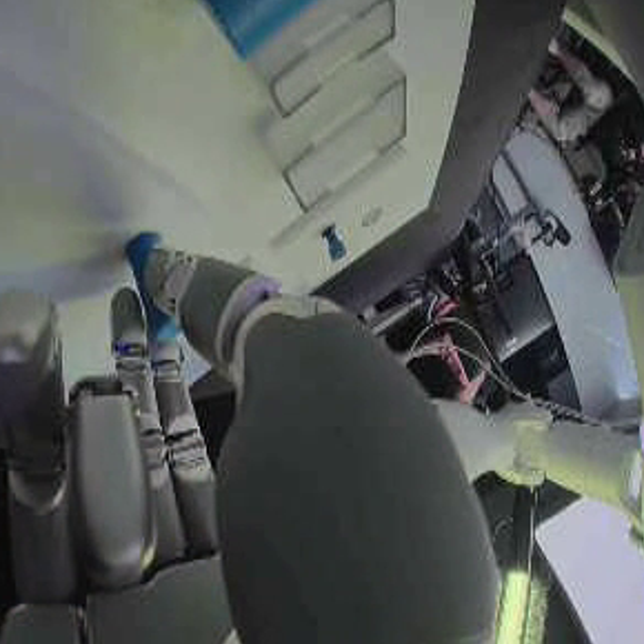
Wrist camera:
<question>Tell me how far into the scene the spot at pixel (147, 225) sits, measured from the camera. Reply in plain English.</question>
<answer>The spot at pixel (147, 225) has a depth from the camera of 5 inches.</answer>
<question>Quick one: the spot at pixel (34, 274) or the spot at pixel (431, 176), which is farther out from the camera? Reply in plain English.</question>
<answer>For the spot at pixel (431, 176) versus the spot at pixel (34, 274), the deeper object is the spot at pixel (431, 176).</answer>
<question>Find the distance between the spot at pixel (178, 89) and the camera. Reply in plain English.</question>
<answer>By my estimate, the spot at pixel (178, 89) is 3 inches from the camera.</answer>
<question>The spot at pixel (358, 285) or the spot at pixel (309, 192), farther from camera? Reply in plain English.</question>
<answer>Given the spot at pixel (358, 285) and the spot at pixel (309, 192), the farther one from the lens is the spot at pixel (358, 285).</answer>
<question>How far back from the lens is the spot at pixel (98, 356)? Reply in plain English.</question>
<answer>From the lens, the spot at pixel (98, 356) is about 7 inches away.</answer>
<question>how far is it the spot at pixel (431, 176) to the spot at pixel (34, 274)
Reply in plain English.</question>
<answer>The 3D distance between the spot at pixel (431, 176) and the spot at pixel (34, 274) comes to 13 inches.</answer>
